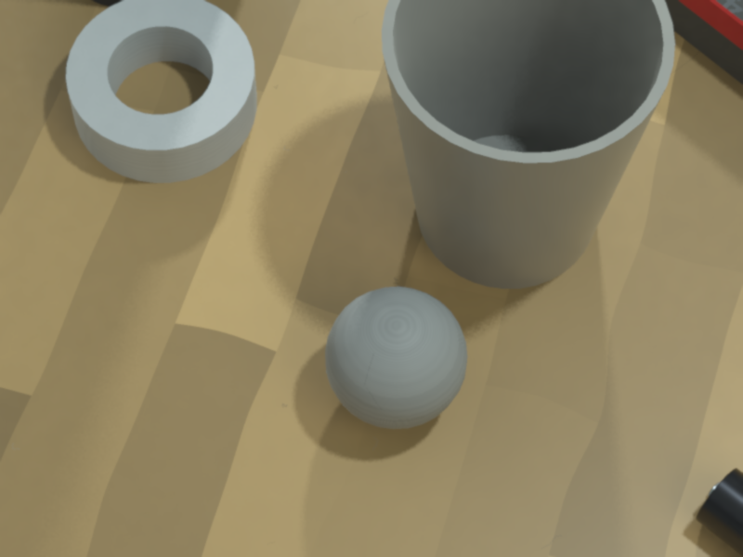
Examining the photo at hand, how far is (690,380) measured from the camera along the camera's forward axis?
1.962 feet

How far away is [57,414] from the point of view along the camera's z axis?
592 mm

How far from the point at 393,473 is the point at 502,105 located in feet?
0.386

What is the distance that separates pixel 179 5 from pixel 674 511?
21.5 centimetres

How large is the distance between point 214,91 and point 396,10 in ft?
0.302

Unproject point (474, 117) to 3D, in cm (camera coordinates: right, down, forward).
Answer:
(3.1, -4.8, 62.2)

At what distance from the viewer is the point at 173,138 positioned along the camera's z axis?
61.3cm

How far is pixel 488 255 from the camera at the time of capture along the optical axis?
23.19 inches

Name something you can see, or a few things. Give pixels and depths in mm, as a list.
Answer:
- cup (525, 106): 620 mm

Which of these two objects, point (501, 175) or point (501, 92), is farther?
point (501, 92)

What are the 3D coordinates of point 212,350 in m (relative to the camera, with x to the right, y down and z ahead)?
(-0.046, 0.021, 0.602)

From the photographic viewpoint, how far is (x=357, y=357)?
0.562 meters

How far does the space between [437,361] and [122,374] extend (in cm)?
9.7

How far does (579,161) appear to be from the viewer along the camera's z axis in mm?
530

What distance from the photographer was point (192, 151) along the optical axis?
2.021ft

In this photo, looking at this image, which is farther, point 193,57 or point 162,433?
point 193,57

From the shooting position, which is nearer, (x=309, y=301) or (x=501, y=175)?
(x=501, y=175)

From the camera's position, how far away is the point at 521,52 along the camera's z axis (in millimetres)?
601
